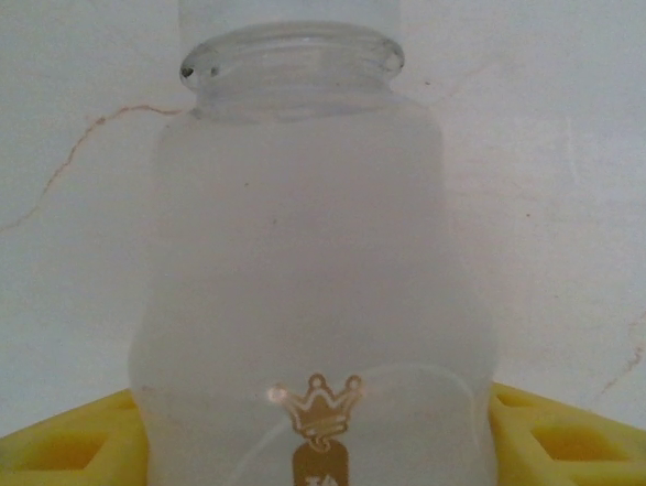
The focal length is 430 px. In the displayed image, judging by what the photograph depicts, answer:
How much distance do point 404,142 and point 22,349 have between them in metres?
0.122

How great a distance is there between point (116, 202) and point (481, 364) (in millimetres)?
107

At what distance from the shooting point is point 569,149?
0.110 meters

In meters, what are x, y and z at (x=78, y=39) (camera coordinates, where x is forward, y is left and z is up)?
(0.115, 0.066, 0.055)

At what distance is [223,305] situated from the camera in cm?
6.3

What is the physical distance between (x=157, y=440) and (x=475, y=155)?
9.5 cm

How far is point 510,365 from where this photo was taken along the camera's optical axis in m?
0.115

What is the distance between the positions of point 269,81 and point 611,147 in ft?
0.294

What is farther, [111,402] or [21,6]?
[21,6]

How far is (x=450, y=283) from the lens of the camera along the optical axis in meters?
0.113

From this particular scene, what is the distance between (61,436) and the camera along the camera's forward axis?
68mm

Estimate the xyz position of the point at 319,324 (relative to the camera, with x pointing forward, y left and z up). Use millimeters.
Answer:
(61, 0, -11)

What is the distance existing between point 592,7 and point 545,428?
0.330 feet

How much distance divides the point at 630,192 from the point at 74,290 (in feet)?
0.496

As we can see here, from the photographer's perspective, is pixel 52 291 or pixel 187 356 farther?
pixel 52 291

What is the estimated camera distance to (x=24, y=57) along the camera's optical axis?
11.6 centimetres

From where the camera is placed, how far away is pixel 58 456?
2.57 inches

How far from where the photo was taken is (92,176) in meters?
0.117

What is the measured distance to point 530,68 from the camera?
0.358 feet

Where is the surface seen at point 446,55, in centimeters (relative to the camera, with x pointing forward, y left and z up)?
(11.0, -3.1, 4.8)

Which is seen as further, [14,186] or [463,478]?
[14,186]
